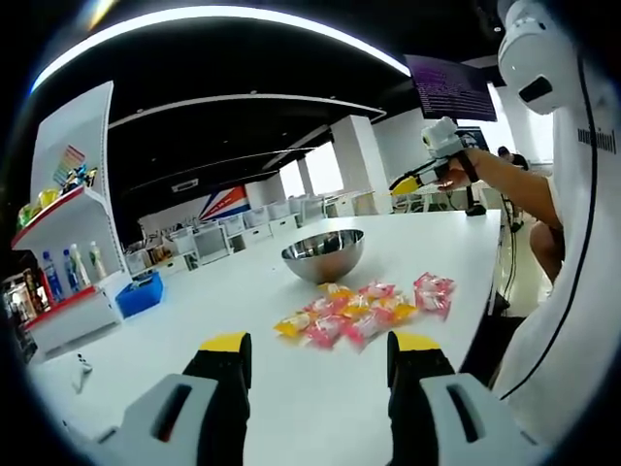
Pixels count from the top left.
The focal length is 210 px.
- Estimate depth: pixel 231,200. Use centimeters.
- The depth is 611.2 cm.
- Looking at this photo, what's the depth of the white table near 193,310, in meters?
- 0.475 m from the camera.
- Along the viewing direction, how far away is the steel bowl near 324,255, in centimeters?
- Around 38.5 cm.
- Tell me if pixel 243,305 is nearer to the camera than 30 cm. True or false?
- false
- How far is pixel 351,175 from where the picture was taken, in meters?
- Somewhere near 4.494 m.
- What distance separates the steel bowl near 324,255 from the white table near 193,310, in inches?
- 16.3 in or so.
